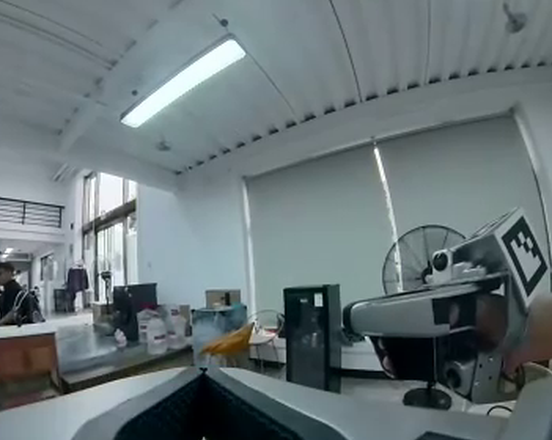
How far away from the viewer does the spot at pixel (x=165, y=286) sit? 362.8 cm
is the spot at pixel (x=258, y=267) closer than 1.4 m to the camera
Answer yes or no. no
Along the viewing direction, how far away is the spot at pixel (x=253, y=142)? 321.5 cm
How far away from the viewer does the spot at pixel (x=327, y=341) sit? 181.9 cm
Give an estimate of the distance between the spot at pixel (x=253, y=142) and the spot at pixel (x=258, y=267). 172.0 cm
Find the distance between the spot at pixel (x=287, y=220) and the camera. 314.5 cm
